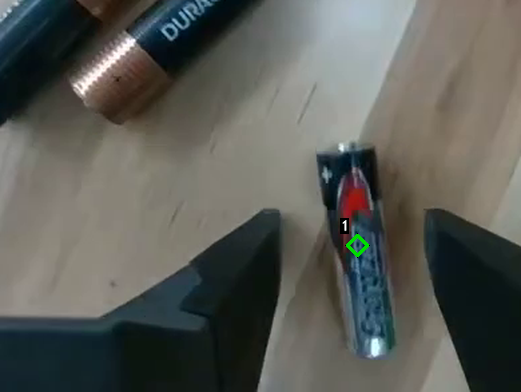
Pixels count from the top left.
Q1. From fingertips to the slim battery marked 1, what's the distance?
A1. about 0.024 m

